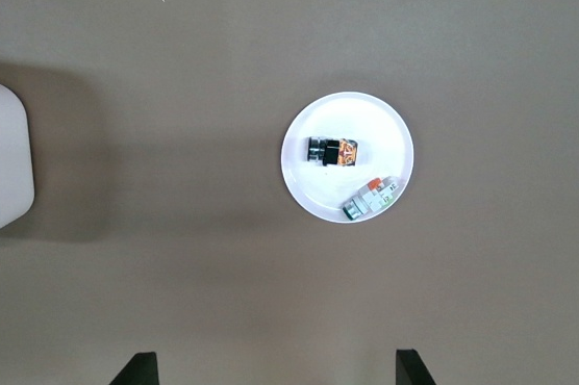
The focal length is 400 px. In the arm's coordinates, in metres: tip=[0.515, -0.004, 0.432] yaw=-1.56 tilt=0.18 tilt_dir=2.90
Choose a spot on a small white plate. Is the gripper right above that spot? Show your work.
Small white plate: pixel (359, 117)
Going straight down, the gripper lands at: (306, 166)
Offset right in the picture ≈ 0.074 m
Offset up in the picture ≈ 0.069 m
Picture right, in the arm's axes = (cos(yaw), sin(yaw)) = (cos(-1.56), sin(-1.56)) = (0.011, -1.000)
Picture up, in the arm's axes = (-sin(yaw), cos(yaw)) = (1.000, 0.011)
Move = offset right * picture right + offset up * picture up = 0.074 * (0.011, -1.000) + 0.069 * (1.000, 0.011) = (0.070, -0.073) m
Target = tip + move = (0.515, -0.004) + (0.070, -0.073) = (0.585, -0.077) m
Distance to move = sqrt(0.070^2 + (-0.073)^2) = 0.101 m
Lined up (within 0.02 m)? 0.101 >= 0.02, so no
